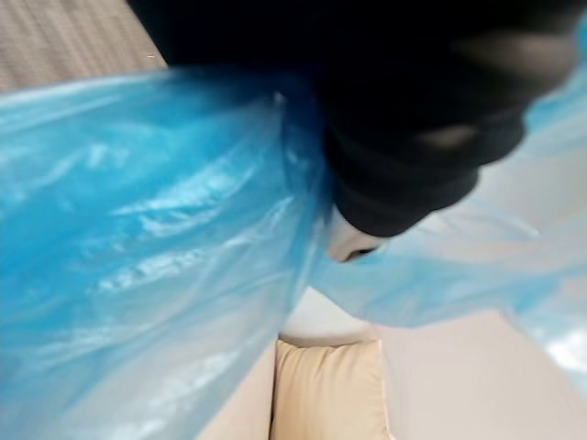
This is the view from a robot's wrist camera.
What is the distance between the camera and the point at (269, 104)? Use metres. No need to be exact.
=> 0.10 meters
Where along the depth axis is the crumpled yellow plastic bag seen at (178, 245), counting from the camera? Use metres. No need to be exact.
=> not found
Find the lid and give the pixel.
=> no lid visible
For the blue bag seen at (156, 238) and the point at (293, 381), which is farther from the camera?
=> the point at (293, 381)
